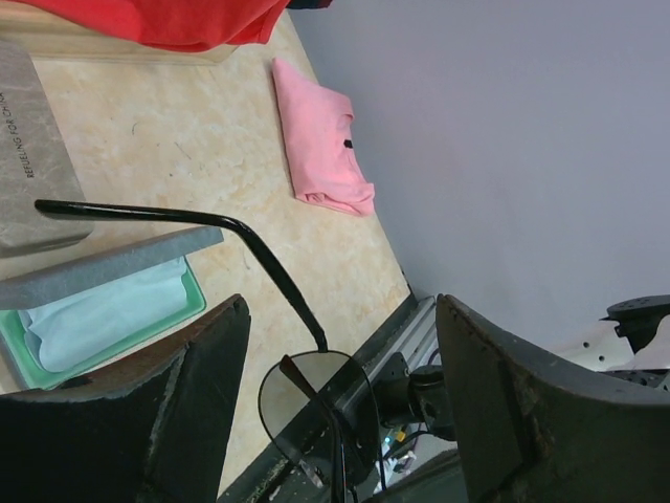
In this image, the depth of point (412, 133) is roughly 30.6 in.
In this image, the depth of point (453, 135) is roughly 29.2 in.
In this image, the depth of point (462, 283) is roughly 32.1 in.
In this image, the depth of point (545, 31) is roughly 24.9 in.
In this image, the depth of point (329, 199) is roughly 25.1 in.
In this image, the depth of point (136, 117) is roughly 16.8 in.
